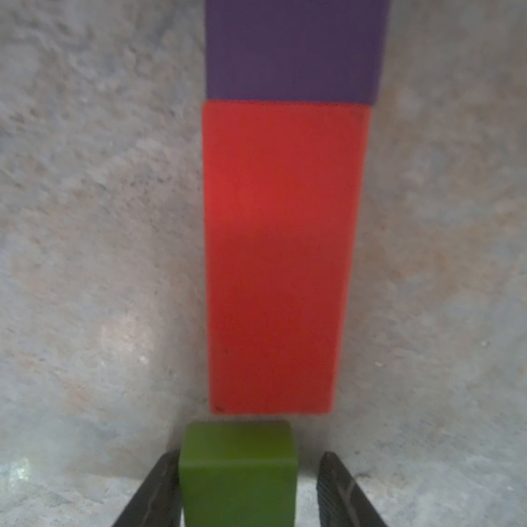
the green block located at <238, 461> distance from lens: 8cm
